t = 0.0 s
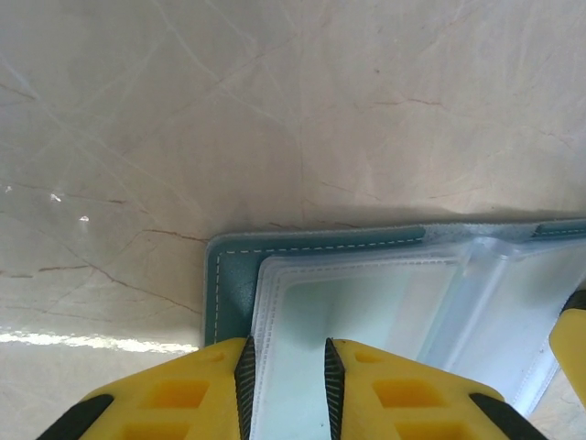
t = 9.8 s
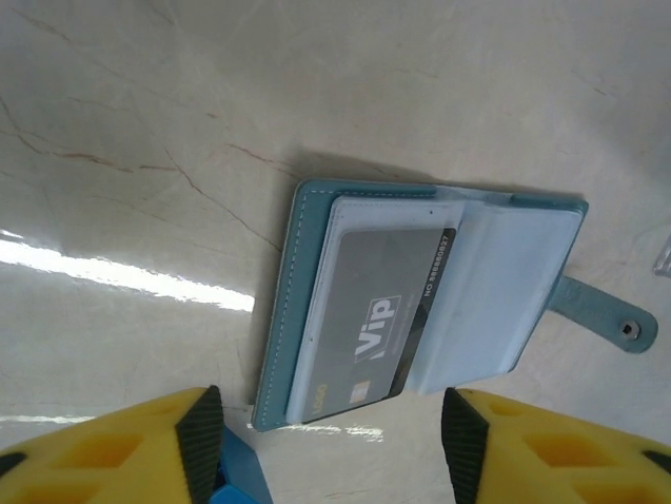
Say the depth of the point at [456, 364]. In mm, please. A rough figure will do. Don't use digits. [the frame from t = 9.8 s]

two hundred two millimetres

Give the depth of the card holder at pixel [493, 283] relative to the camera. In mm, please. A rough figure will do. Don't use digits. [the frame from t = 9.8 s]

one hundred eighty-six millimetres

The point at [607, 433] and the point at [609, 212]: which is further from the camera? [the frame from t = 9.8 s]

the point at [609, 212]

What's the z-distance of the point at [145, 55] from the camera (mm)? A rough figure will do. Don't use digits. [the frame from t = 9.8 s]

ninety-nine millimetres

